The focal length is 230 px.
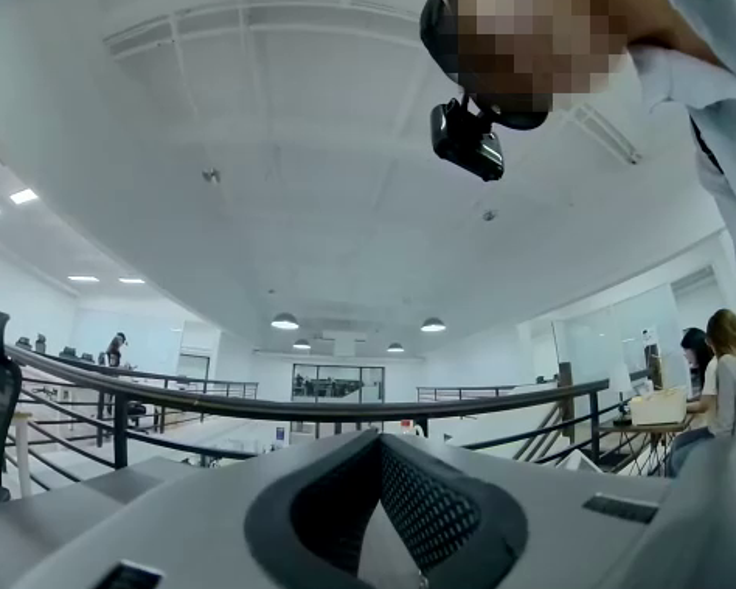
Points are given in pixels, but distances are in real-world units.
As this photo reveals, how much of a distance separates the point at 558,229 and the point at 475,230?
1.281 meters

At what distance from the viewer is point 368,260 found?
455.2 cm

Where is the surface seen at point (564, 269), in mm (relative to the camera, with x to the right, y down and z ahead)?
(2813, -409, 2763)

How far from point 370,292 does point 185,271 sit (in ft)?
12.693

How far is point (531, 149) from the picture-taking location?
2.145 metres

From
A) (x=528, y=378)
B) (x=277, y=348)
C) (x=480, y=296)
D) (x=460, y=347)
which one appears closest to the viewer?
(x=528, y=378)

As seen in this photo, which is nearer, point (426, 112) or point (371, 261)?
point (426, 112)

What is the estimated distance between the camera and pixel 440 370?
6530 mm

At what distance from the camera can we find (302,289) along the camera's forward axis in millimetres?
5607

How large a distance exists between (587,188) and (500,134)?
1.613 m

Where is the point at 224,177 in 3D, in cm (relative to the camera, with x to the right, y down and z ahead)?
(-188.4, -154.7, 270.8)

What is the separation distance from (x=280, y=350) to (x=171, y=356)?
3.031 m

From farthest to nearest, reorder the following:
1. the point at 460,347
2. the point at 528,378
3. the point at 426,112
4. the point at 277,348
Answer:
the point at 277,348
the point at 460,347
the point at 528,378
the point at 426,112

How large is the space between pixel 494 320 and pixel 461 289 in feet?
4.109

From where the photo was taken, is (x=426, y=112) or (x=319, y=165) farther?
(x=319, y=165)

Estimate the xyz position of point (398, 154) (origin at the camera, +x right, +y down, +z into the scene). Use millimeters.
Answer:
(330, -1614, 2499)

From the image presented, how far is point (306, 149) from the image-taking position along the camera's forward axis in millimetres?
2459

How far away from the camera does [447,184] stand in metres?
2.823

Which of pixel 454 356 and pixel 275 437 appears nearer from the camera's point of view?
pixel 454 356

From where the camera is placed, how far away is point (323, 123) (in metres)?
2.162

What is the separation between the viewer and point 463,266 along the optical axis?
4562 mm

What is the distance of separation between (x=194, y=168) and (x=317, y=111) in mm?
1768

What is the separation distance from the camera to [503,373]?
4.294 m
